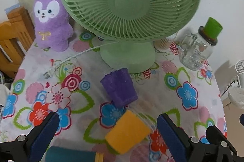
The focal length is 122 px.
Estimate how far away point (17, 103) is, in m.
0.27
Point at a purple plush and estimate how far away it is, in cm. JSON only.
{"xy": [50, 19], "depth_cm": 28.4}
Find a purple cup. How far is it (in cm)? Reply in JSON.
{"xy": [119, 88], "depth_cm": 24.9}
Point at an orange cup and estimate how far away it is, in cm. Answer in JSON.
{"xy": [127, 132], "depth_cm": 20.0}
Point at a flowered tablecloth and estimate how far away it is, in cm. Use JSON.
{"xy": [195, 82], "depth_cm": 32.7}
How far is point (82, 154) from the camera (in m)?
0.19
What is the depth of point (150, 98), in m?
0.30
